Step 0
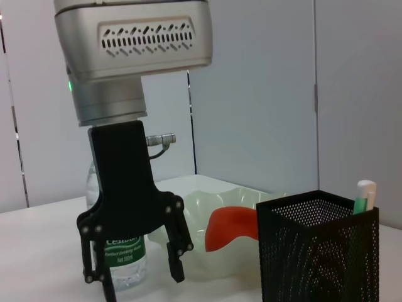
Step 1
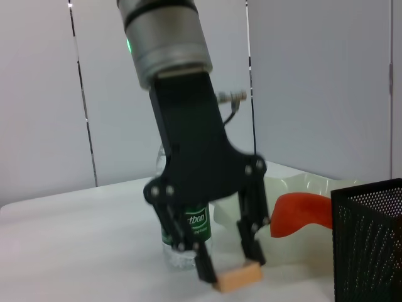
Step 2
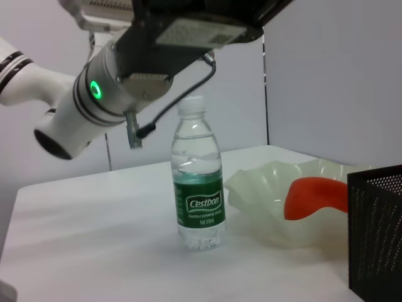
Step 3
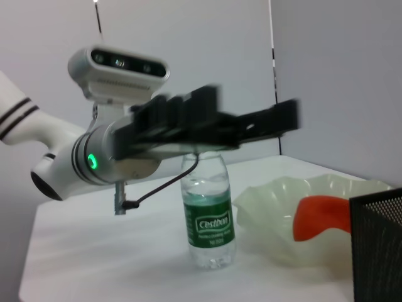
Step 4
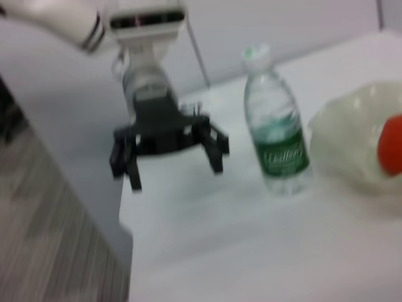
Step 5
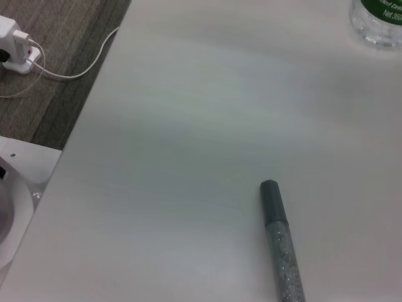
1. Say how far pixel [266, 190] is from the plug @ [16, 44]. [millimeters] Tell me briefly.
1051 mm
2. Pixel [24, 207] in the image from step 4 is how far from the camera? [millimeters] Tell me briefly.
2057 mm from the camera.
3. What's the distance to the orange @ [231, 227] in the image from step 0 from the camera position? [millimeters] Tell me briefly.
449 mm or so.
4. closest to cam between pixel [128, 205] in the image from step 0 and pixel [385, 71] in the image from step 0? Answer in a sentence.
Pixel [128, 205] in the image from step 0 is the nearer one.
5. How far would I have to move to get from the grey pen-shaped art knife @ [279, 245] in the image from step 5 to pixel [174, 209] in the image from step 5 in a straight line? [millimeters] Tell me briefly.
Roughly 70 mm.
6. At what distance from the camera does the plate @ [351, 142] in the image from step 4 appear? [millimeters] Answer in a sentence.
I'd estimate 488 mm.
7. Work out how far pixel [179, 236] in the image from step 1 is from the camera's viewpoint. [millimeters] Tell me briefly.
269 mm, roughly.
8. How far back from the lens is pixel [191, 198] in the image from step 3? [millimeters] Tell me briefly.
445 mm or so.
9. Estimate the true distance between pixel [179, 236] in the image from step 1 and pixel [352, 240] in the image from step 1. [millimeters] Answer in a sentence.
I'd say 139 mm.
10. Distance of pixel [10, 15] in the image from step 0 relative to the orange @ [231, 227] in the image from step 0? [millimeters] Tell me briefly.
Estimated: 649 mm.
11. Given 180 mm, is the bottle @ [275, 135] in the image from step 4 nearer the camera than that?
no
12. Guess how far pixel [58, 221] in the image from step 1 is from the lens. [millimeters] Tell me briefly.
Roughly 644 mm.
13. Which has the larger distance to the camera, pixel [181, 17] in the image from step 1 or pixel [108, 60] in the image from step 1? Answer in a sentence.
Pixel [108, 60] in the image from step 1 is further away.
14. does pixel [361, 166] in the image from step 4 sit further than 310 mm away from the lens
yes
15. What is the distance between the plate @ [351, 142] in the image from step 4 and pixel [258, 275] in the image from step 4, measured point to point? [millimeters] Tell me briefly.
Around 224 mm, point to point.
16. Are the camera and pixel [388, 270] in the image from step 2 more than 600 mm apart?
no
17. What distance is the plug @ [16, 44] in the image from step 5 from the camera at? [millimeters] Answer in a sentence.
It's about 1072 mm away.
